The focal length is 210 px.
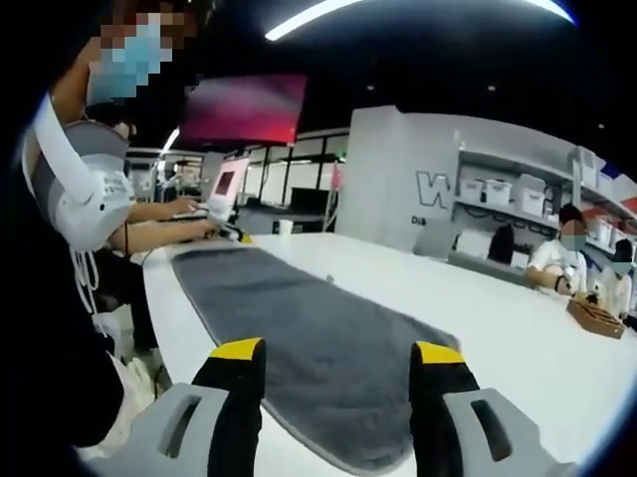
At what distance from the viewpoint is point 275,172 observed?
5139 mm

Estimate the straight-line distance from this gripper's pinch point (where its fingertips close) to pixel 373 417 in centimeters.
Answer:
13.5

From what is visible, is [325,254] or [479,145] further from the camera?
[479,145]

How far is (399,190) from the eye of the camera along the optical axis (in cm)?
279.0

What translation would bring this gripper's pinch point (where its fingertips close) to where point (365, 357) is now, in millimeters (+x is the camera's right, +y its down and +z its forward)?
(41, 103, 148)

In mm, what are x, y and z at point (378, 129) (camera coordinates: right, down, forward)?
(730, -1758, 2729)

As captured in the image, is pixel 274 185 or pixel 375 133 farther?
pixel 274 185

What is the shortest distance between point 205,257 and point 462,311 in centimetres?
74.9

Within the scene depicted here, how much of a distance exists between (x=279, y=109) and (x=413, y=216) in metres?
2.420

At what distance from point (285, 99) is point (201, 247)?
0.681 meters

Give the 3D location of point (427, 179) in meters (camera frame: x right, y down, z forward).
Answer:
(1.327, -0.934, 2.549)

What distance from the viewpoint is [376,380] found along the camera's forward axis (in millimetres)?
229

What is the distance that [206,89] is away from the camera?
0.660m

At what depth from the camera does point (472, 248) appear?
6.473 ft

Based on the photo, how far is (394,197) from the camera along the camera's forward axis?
283.6 centimetres

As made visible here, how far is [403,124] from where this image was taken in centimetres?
262.7

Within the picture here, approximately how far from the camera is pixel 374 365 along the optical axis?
25.8 centimetres

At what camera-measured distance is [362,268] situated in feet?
2.390

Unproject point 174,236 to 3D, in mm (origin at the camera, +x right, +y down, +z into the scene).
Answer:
(-436, -35, 482)

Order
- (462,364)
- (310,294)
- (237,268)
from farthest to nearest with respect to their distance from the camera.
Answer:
(237,268)
(310,294)
(462,364)

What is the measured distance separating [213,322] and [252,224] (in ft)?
8.315

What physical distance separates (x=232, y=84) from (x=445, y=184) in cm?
262.5

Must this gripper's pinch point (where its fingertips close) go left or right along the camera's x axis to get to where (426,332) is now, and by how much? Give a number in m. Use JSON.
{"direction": "right", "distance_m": 0.171}

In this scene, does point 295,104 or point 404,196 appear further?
point 404,196

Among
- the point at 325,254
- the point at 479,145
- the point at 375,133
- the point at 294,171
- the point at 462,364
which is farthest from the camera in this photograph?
the point at 294,171

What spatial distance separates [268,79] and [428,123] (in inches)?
103.08

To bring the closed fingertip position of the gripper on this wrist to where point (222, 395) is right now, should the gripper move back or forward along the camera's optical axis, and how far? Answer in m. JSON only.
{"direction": "back", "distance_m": 0.073}
